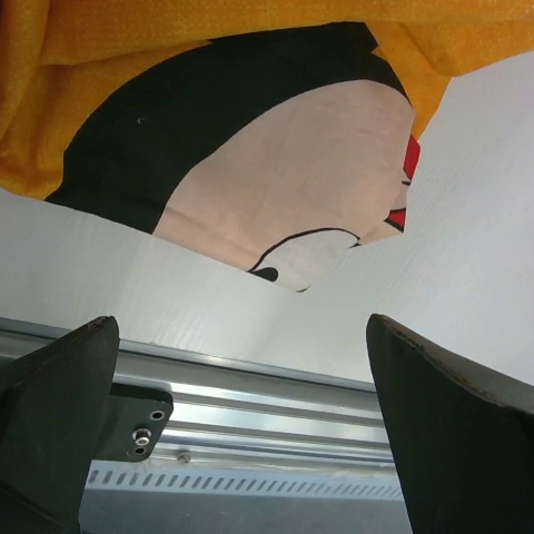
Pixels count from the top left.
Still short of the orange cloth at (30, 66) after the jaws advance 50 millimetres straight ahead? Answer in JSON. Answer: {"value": true}
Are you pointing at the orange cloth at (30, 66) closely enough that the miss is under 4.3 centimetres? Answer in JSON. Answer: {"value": false}
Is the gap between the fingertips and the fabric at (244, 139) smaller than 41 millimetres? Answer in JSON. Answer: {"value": false}
